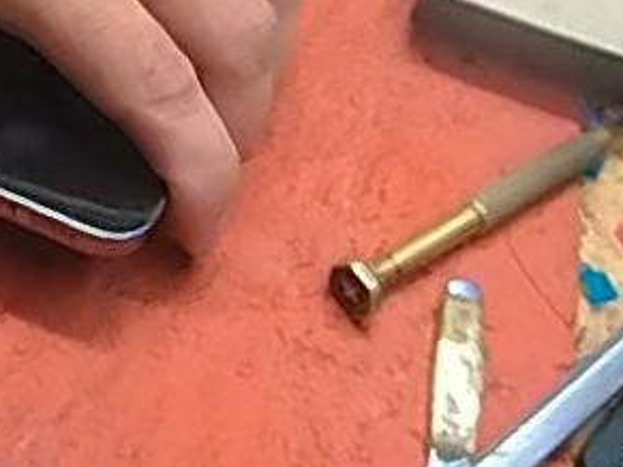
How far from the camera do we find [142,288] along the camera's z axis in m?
0.290

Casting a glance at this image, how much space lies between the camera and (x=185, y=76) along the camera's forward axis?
0.265 metres

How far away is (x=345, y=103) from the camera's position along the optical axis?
33.6 centimetres

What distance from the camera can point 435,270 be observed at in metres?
0.319

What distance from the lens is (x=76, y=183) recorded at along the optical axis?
0.878 ft

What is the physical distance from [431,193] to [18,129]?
0.114 metres

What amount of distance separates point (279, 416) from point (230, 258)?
0.132ft

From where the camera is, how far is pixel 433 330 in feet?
1.015

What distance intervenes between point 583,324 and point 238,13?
4.72 inches

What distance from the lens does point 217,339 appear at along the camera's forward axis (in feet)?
0.953

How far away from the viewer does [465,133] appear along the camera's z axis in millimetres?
343

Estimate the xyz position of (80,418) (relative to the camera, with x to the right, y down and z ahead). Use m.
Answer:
(-0.050, 0.041, 0.270)

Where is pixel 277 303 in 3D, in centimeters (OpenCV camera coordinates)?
(-0.9, 1.7, 30.1)

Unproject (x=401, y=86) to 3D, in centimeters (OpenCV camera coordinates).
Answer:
(2.3, -3.9, 34.4)

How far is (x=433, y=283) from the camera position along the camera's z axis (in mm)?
317

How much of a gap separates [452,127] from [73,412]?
133mm
